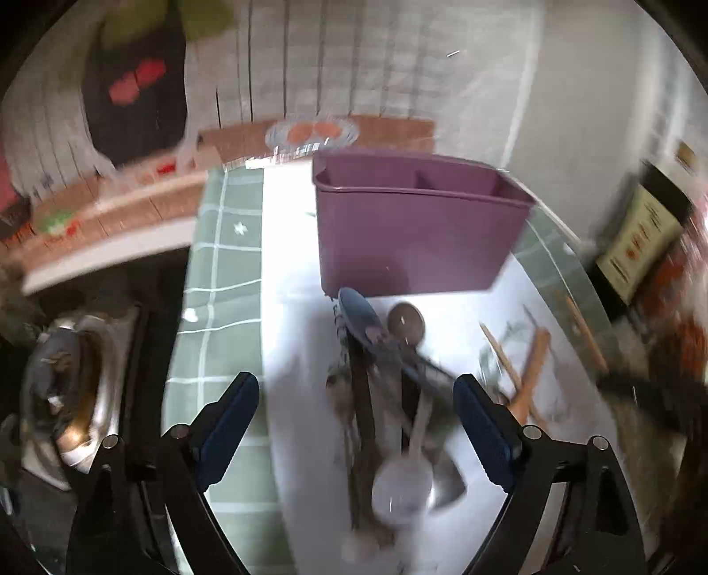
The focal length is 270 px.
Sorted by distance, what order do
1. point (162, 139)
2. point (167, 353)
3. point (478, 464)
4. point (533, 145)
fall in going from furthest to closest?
point (533, 145)
point (162, 139)
point (167, 353)
point (478, 464)

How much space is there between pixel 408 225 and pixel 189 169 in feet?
0.963

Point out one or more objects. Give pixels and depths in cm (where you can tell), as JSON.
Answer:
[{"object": "gas burner", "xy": [67, 398]}, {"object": "blue spoon", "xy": [361, 316], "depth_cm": 21.3}, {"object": "white spoon", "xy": [403, 482], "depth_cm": 13.3}, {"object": "purple divided holder", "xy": [412, 235], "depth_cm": 19.6}]

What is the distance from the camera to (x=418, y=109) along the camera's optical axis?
11.41 inches

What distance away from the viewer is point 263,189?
0.965 feet

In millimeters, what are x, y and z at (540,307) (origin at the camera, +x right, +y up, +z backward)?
(209, -10, -255)

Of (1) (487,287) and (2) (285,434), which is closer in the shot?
(2) (285,434)

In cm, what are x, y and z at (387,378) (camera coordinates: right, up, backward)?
(2.4, -5.9, -19.6)

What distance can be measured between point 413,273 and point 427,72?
0.269m

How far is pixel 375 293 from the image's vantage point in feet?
0.792

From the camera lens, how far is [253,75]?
0.214 meters

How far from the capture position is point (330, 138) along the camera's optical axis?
30.2cm

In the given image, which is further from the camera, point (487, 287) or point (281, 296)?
point (487, 287)

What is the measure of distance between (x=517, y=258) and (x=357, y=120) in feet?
0.880

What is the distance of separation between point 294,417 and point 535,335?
23.5 centimetres

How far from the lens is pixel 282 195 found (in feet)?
0.987

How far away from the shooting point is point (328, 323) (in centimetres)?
22.5

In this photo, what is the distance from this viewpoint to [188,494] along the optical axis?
0.043 metres
